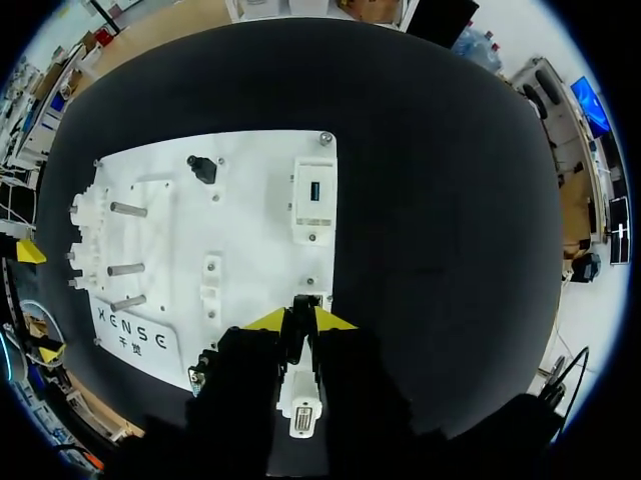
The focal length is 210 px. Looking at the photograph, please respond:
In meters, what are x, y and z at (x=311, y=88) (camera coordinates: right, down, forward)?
(0.003, -0.140, 0.168)

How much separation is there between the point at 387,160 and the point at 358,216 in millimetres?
57

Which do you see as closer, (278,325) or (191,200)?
(278,325)

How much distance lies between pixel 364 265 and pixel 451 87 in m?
0.244

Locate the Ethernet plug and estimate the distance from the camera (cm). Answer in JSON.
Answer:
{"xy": [303, 317], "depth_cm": 10.9}

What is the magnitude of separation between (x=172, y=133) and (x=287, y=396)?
280mm

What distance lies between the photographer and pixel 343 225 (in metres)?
0.162

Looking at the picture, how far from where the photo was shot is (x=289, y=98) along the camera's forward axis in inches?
6.60

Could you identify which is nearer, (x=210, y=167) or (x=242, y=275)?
(x=210, y=167)

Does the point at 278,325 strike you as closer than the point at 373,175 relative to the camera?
Yes

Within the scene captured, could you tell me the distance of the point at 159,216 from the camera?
153 millimetres

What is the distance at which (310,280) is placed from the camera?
15.4 cm

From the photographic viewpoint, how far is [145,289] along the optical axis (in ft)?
0.488

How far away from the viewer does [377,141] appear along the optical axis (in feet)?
0.543

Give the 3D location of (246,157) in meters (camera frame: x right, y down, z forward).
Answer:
(-0.050, -0.062, 0.159)

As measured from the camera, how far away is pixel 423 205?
0.533 feet

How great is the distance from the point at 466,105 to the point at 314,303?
0.276m

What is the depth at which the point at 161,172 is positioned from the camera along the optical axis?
15.8cm
